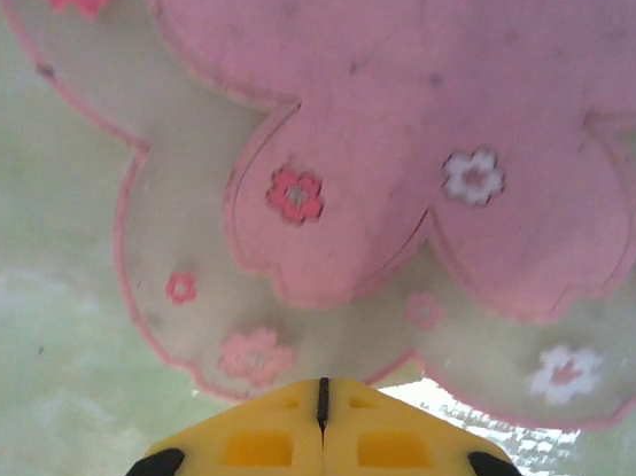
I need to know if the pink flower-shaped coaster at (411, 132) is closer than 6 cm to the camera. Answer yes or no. no
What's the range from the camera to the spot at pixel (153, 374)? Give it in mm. 100 mm
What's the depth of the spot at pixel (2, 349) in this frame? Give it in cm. 10.1 cm
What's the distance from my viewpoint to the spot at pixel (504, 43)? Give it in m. 0.073 m
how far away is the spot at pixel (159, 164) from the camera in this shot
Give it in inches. 3.3 in
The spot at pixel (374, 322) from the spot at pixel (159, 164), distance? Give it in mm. 52 mm
